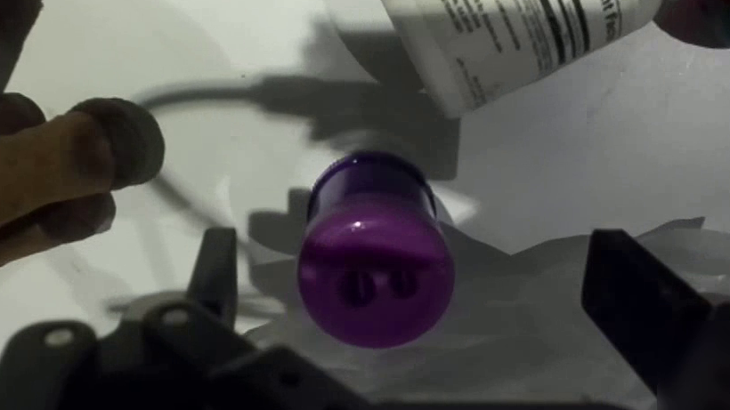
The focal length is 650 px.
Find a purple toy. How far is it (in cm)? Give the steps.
Pixel: (377, 265)
Edges: (301, 249), (447, 249)
Apparent size = 447 − 301 = 146 px
Actual size ≈ 4.0 cm
Depth = focal length × actual size / apparent size = 650 × 4.0 / 146 = 17.8 cm
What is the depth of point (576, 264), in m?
0.23
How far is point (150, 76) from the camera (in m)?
0.23
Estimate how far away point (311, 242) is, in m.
0.18
